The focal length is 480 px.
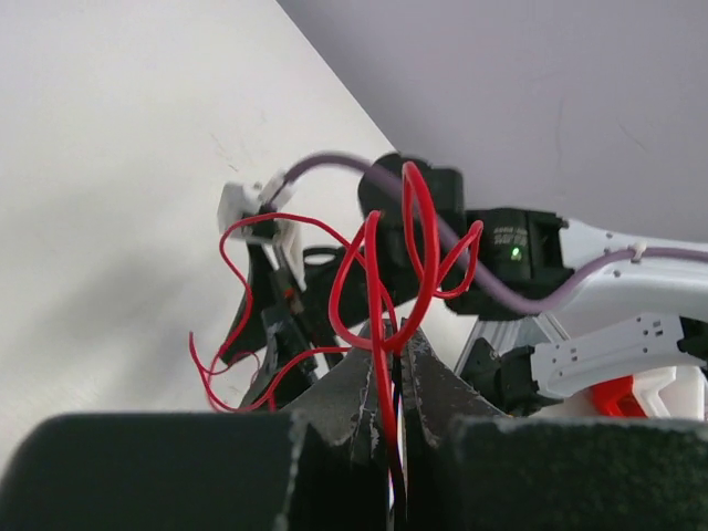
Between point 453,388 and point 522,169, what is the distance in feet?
2.455

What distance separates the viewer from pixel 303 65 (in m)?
0.745

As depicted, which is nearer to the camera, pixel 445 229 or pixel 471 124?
pixel 445 229

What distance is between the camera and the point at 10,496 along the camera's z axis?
33 mm

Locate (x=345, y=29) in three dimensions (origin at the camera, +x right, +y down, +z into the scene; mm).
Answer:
(-12, -372, 762)

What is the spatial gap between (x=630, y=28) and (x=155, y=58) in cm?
59.0

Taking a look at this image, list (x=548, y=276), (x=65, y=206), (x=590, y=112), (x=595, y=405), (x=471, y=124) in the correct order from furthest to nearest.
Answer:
(x=595, y=405) → (x=471, y=124) → (x=590, y=112) → (x=65, y=206) → (x=548, y=276)

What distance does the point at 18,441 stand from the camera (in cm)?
38.7

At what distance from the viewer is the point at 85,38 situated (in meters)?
0.543

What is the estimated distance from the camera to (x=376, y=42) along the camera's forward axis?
2.469ft

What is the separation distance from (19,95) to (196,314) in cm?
26.0

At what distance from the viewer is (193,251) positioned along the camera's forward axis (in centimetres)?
52.9

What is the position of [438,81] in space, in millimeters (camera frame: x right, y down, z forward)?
(134, -289, 745)

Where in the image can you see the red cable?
(381, 288)

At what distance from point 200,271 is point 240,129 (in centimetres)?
20.6

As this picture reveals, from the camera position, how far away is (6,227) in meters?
0.436

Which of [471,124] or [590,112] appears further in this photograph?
[471,124]

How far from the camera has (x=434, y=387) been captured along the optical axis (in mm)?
88
